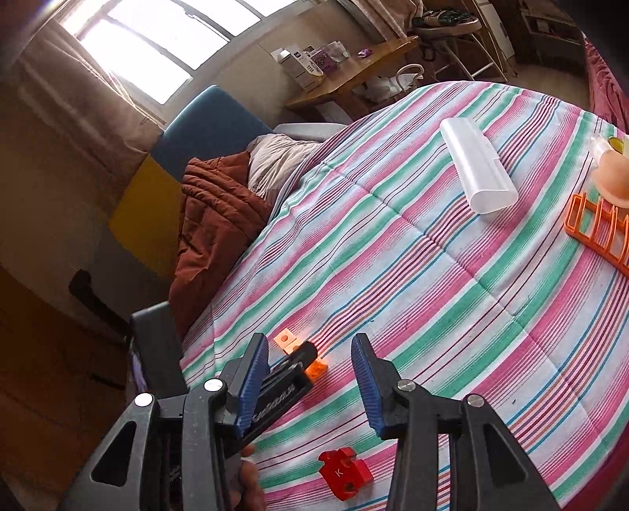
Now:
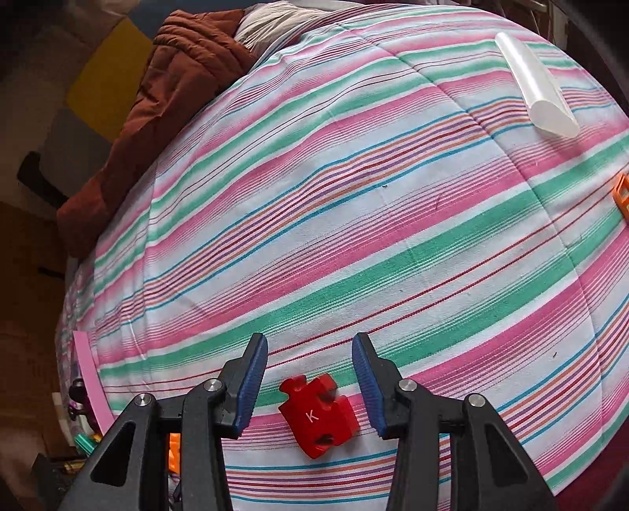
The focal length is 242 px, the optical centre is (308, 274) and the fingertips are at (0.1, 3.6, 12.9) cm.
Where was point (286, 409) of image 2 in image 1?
[323, 471]
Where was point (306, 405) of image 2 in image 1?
[334, 466]
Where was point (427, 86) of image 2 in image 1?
[394, 220]
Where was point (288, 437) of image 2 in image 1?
[328, 492]
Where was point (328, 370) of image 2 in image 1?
[349, 445]
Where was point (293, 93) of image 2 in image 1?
[304, 248]
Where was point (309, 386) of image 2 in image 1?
[336, 454]
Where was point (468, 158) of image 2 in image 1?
[426, 279]
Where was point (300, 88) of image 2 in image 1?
[309, 243]
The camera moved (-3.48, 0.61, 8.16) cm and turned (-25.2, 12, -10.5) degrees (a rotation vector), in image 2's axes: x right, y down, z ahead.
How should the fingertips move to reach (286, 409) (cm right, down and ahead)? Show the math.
In image 1: (323, 471)
Lens distortion: too large to triangulate
Depth by eye ~ 11.3 cm
Right of the camera ~ -1.2 cm
Down from the camera ~ 7.1 cm
Offset = (right, down, depth) - fingertips = (-1.2, 7.1, 11.3) - (0.1, 3.6, 12.9) = (-1.3, 3.5, -1.6) cm
If I closed now, would that point be between the fingertips? no
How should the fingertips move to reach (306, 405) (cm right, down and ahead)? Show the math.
In image 1: (334, 466)
Lens distortion: too large to triangulate
Depth by eye ~ 11.0 cm
Right of the camera ~ -0.1 cm
Down from the camera ~ 6.7 cm
Offset = (right, down, depth) - fingertips = (-0.1, 6.7, 11.0) - (0.1, 3.6, 12.9) = (-0.2, 3.1, -1.9) cm
If I closed now, would that point be between the fingertips? no
